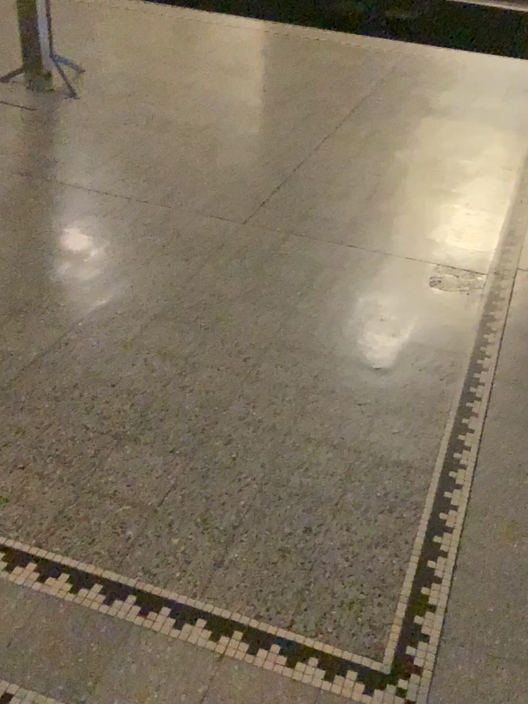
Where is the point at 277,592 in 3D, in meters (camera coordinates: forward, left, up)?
(1.74, -0.03, -0.52)

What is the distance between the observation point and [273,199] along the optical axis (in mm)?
3500

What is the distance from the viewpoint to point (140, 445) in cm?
212

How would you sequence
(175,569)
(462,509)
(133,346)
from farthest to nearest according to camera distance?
(133,346), (462,509), (175,569)

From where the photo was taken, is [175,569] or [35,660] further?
[175,569]

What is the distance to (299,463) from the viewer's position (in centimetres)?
209

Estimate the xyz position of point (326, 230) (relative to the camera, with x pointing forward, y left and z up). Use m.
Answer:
(3.27, -0.26, 0.50)

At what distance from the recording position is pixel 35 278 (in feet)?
9.21

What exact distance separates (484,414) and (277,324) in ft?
2.44

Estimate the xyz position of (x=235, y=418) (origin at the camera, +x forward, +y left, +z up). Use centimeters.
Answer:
(223, 8, -19)

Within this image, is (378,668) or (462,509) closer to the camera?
(378,668)

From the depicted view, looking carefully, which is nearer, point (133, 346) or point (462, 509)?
point (462, 509)

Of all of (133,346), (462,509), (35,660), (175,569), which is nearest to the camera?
(35,660)

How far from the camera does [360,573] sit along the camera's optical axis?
179cm

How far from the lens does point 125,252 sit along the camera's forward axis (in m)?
3.01

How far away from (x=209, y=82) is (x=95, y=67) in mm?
718

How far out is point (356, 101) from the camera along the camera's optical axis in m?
4.81

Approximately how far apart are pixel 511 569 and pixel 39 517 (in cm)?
110

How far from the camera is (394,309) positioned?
278 cm

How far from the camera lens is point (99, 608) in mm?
1684

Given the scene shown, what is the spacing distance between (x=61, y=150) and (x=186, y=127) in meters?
0.71

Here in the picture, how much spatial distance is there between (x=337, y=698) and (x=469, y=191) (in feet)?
8.89

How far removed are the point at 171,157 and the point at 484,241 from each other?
154cm
